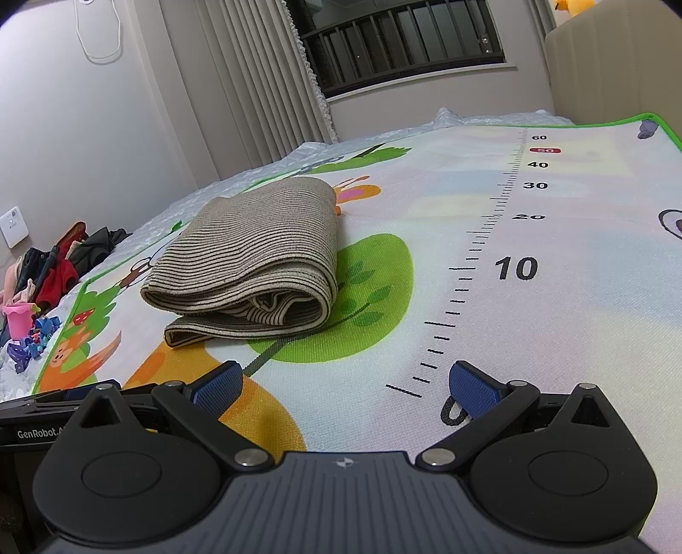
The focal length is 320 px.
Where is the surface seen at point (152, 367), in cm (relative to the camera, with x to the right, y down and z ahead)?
(-16.9, 6.9, 23.7)

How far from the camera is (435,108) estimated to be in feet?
5.657

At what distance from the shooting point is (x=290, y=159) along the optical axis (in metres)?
1.175

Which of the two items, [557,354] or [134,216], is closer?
[557,354]

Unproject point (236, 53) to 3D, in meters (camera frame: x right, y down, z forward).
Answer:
(-0.812, -1.785, 1.784)

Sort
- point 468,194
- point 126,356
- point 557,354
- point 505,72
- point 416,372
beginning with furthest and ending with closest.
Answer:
point 505,72, point 468,194, point 126,356, point 416,372, point 557,354

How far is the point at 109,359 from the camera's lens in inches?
10.93

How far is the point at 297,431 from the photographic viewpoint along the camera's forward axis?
0.486 feet

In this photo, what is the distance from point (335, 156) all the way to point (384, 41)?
1.564m

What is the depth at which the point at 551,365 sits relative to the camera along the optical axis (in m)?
0.125

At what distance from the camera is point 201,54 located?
1.681 metres

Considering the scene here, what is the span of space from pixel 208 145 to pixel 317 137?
774mm

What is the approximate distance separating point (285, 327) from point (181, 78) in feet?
7.453

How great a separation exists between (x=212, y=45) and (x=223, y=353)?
8.593 feet

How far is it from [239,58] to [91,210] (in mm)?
1542

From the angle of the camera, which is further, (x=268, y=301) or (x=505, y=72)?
(x=505, y=72)

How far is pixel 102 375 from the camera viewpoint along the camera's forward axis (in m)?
0.253

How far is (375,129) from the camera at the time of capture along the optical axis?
195.8cm

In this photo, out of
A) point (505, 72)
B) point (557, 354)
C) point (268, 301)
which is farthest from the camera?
point (505, 72)

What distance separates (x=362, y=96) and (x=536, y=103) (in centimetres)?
115.6

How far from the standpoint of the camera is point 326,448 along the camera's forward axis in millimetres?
136

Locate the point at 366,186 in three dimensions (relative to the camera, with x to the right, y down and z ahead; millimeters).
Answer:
(32, -152, 445)

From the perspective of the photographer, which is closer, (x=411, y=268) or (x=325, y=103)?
(x=411, y=268)
